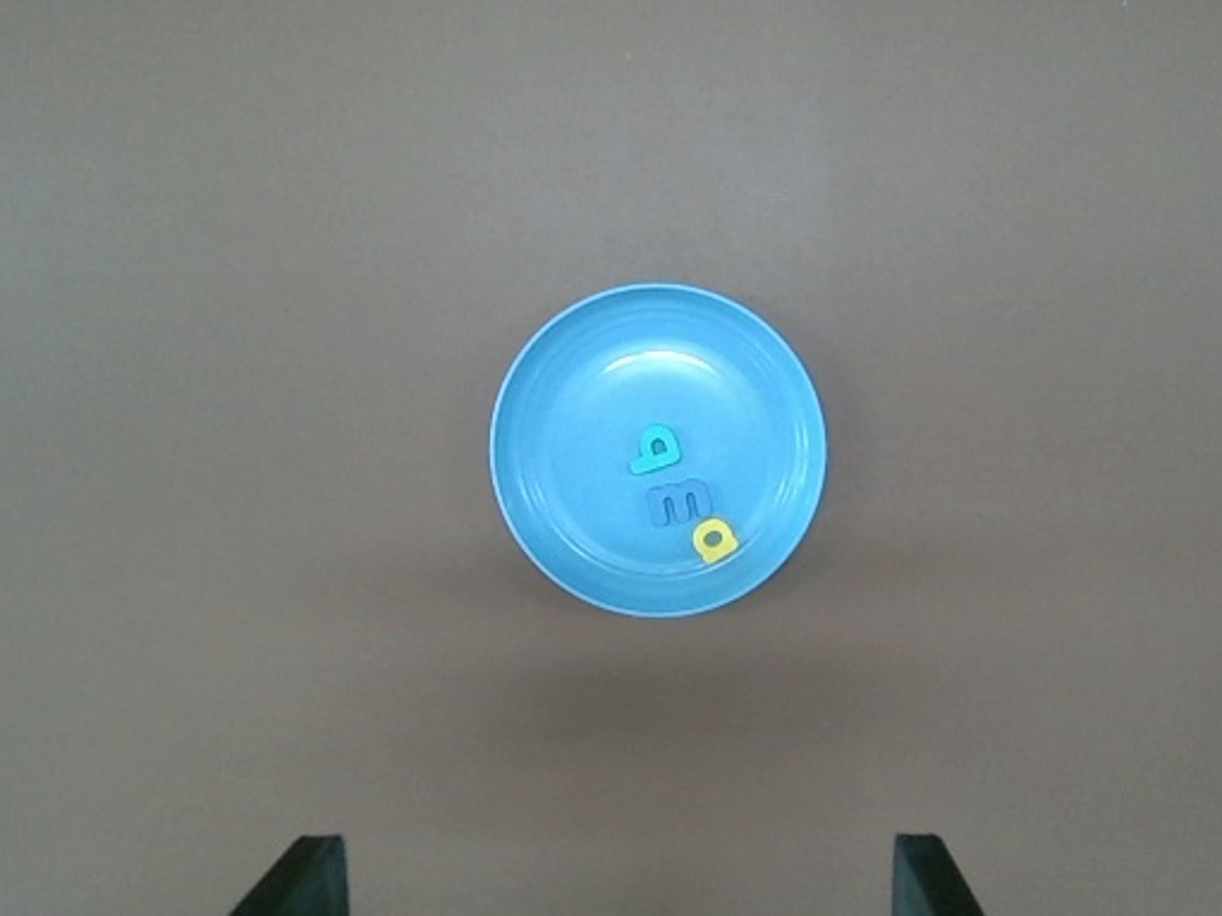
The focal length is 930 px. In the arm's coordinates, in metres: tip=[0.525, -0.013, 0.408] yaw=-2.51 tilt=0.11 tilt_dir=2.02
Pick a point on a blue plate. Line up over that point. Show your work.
Blue plate: pixel (656, 446)
Where the gripper would land: (678, 474)
Offset right in the image ≈ -0.013 m
Offset up in the image ≈ 0.018 m
Image right, in the arm's axes = (cos(yaw), sin(yaw)) = (cos(-2.51), sin(-2.51)) = (-0.807, -0.590)
Image up, in the arm's axes = (-sin(yaw), cos(yaw)) = (0.590, -0.807)
Move = offset right · image right + offset up · image up = -0.013 · (-0.807, -0.590) + 0.018 · (0.590, -0.807) = (0.021, -0.007) m
New position = tip + move = (0.525, -0.013) + (0.021, -0.007) = (0.546, -0.020) m
Length of the move = √(0.021² + (-0.007)²) = 0.022 m
Lined up to begin with (within 0.02 m)? 0.022 ≥ 0.02, so no
